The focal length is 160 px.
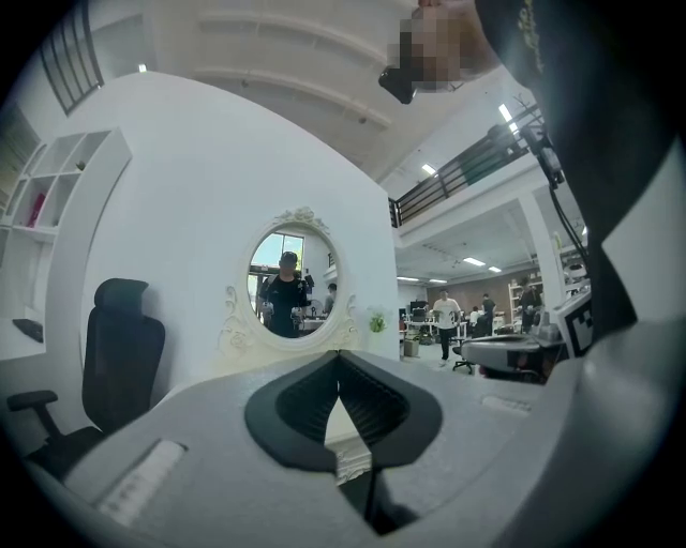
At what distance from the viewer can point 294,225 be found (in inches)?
32.19

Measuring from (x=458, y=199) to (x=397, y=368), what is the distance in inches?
138.05

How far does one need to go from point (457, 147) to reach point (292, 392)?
5.217 m

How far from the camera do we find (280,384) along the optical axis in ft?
0.208

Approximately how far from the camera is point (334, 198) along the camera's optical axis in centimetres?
98.7

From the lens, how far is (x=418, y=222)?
322.4cm

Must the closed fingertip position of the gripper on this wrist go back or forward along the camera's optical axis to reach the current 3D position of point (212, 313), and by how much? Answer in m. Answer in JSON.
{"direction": "forward", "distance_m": 0.448}

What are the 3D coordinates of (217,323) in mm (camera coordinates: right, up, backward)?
(-519, -213, -557)

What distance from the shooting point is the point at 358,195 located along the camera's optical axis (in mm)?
1111

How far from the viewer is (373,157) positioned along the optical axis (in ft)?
14.493

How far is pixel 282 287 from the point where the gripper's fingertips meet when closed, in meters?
0.713

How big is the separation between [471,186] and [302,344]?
3510mm

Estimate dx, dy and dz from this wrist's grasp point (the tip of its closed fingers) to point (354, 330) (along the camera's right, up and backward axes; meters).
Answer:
(0.058, -0.255, -0.721)

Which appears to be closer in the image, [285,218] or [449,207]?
[285,218]

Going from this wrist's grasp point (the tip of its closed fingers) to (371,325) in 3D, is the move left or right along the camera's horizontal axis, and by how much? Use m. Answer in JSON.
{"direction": "right", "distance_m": 0.153}

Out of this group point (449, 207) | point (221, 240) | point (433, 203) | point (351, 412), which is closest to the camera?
point (351, 412)

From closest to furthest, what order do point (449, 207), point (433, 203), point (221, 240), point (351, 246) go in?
1. point (221, 240)
2. point (351, 246)
3. point (449, 207)
4. point (433, 203)

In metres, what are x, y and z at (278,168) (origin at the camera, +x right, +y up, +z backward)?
(-0.387, 0.635, -0.844)

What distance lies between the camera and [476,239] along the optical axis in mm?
3312

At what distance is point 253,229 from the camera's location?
0.702m

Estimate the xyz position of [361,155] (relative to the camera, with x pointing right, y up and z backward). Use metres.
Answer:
(0.622, 3.686, -4.399)

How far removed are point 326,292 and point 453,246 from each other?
4400mm

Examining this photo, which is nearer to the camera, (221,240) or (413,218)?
(221,240)

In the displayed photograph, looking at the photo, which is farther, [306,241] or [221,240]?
[306,241]

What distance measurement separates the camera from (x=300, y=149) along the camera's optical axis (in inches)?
38.19

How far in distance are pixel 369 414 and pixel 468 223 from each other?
11.658ft

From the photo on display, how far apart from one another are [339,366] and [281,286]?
0.721 meters
